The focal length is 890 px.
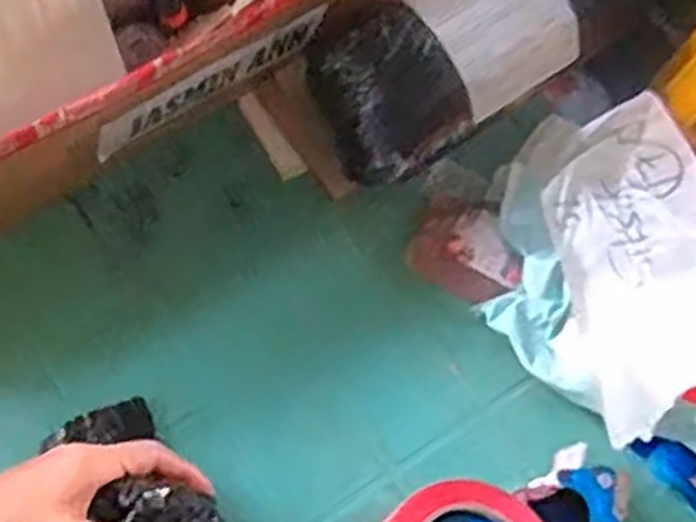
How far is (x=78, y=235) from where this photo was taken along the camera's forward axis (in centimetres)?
66.1

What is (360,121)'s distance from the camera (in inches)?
25.16

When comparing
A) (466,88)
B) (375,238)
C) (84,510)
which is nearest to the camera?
(84,510)

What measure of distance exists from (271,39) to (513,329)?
0.907ft

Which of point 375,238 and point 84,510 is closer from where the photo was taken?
point 84,510

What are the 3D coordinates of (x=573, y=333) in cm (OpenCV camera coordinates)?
(15.4, 5.2, 68.5)

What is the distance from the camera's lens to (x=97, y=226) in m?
0.667

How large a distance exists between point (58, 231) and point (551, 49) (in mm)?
383

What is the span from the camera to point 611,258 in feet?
2.296

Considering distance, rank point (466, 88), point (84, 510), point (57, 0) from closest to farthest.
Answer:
1. point (84, 510)
2. point (57, 0)
3. point (466, 88)

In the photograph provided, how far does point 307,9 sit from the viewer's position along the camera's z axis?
2.113 ft

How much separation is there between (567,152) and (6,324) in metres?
0.438

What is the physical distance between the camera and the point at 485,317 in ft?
2.272

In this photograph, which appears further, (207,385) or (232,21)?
(207,385)

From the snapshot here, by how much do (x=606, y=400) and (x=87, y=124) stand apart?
403mm

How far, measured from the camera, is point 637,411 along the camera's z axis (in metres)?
0.659

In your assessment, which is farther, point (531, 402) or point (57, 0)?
point (531, 402)

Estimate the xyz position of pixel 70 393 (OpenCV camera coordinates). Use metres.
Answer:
(-0.201, 0.097, 0.621)

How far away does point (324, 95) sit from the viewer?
0.647 metres

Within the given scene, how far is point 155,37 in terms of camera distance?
60.6 cm

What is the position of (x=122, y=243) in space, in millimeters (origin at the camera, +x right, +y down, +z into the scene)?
(-175, -14, 672)

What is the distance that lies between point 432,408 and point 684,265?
199 mm

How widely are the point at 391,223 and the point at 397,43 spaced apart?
0.148 metres
